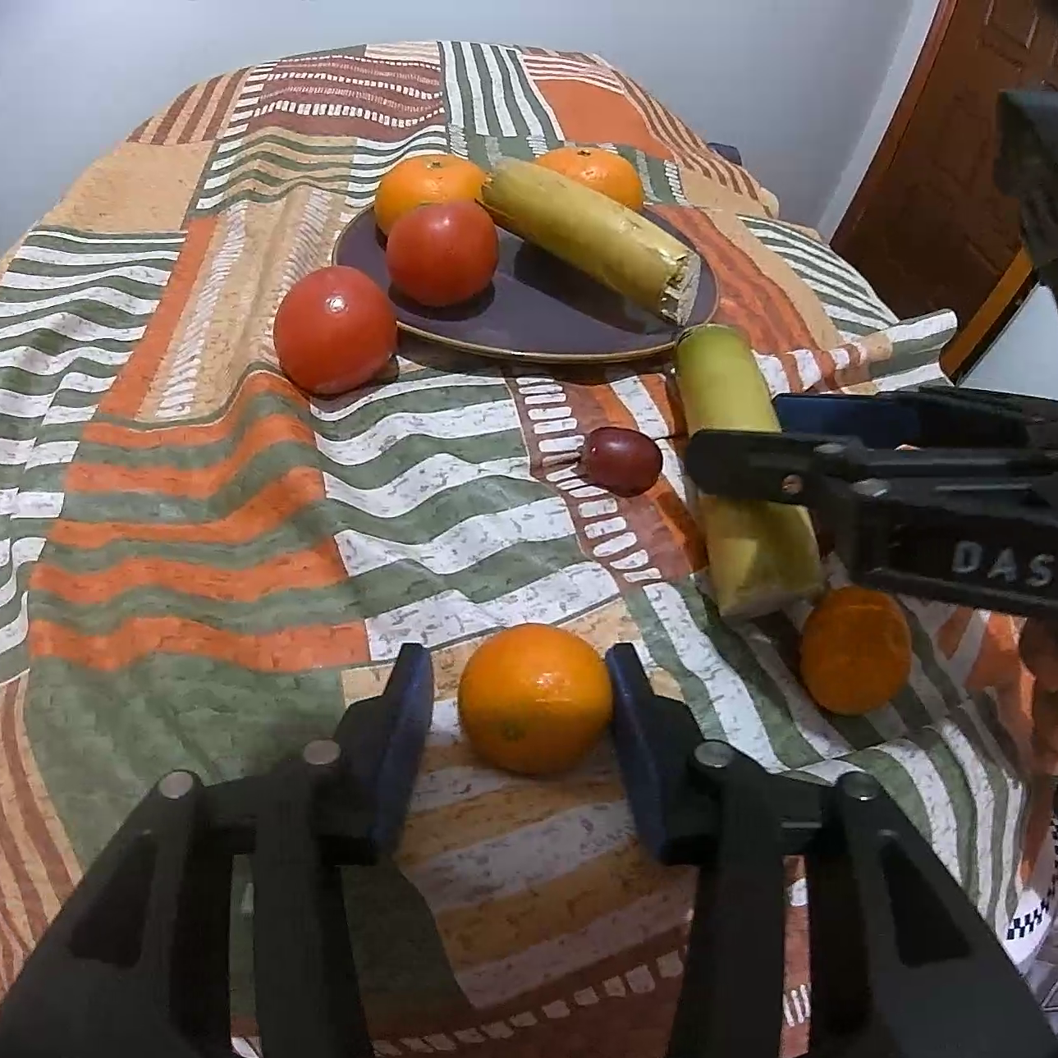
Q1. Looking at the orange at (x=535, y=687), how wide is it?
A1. around 0.032 m

